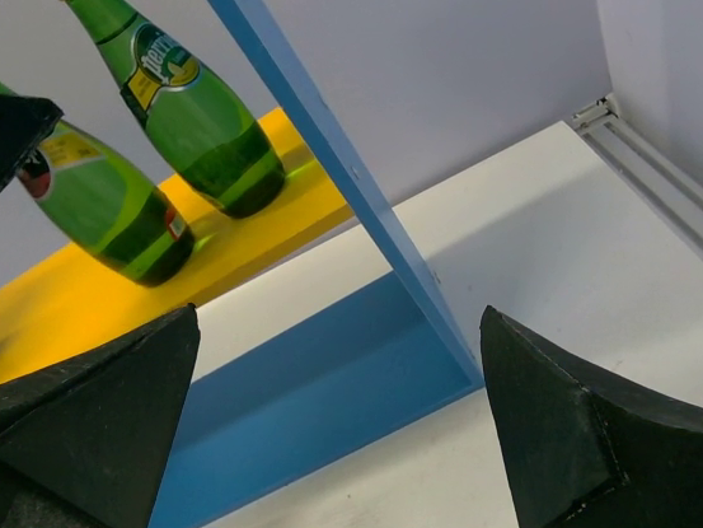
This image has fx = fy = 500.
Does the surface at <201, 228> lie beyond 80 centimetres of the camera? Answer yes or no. No
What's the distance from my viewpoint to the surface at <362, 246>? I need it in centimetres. 71.7 centimetres
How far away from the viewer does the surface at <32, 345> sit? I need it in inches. 16.4 inches
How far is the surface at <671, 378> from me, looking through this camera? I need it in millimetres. 422 millimetres
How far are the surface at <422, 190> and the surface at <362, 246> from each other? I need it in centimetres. 12.6 centimetres
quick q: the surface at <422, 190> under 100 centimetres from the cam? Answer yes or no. Yes
